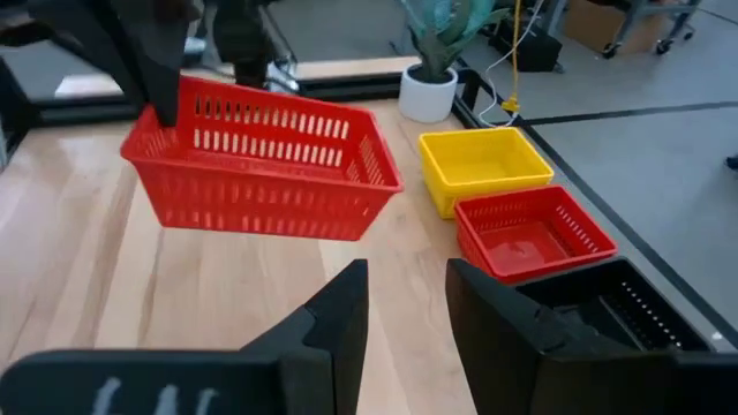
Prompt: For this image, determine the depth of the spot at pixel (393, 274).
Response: About 43.7 centimeters

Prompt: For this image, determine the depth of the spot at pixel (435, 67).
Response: About 62.8 centimeters

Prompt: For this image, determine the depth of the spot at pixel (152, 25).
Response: About 20.2 centimeters

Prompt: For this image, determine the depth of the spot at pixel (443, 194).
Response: About 46.7 centimeters

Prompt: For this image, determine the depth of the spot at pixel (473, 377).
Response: About 8.6 centimeters

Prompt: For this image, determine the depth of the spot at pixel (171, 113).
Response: About 22.4 centimeters

